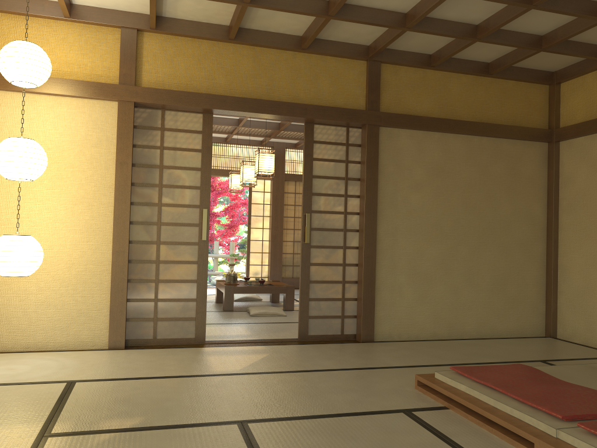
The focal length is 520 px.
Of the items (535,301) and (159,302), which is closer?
(159,302)

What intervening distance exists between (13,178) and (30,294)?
1.20 m

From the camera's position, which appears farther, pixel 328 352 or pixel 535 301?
pixel 535 301

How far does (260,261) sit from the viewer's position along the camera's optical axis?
10585 millimetres

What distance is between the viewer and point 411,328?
5460mm

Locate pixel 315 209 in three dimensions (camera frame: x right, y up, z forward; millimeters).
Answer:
(171, 147, 5327)

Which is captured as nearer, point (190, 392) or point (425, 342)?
point (190, 392)

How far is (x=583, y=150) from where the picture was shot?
5585 millimetres

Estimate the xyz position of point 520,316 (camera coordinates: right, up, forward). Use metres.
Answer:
(2.50, -1.04, 5.83)

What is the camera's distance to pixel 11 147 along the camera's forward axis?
3695 millimetres

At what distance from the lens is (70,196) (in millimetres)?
4569

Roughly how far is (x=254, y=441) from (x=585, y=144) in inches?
191

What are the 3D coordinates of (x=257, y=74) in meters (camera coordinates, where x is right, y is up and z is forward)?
(-0.40, 1.46, 5.06)

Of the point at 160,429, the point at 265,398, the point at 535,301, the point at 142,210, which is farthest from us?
the point at 535,301

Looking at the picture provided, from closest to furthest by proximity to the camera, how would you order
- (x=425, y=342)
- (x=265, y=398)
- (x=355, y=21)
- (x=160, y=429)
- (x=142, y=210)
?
(x=160, y=429) → (x=265, y=398) → (x=355, y=21) → (x=142, y=210) → (x=425, y=342)

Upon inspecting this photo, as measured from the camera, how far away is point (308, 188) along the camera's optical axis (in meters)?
5.30

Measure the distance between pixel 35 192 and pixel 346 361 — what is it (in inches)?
120

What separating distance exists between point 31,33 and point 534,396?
4.78 m

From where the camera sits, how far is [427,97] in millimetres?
5568

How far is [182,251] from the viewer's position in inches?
195

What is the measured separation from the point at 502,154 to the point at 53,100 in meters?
4.63

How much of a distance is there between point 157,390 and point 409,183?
3.34 meters

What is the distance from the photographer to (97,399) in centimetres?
317
